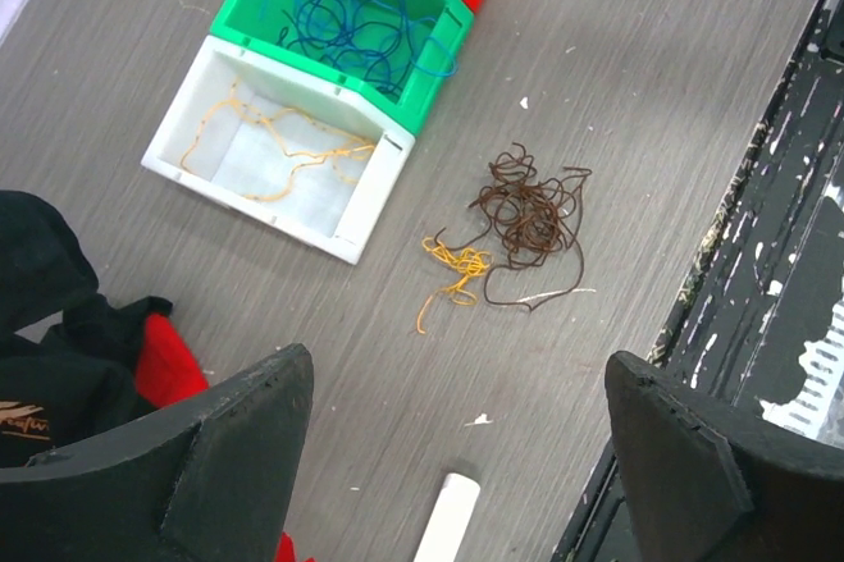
[INFO] end effector tip to the white bin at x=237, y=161 distance: 17.3 in
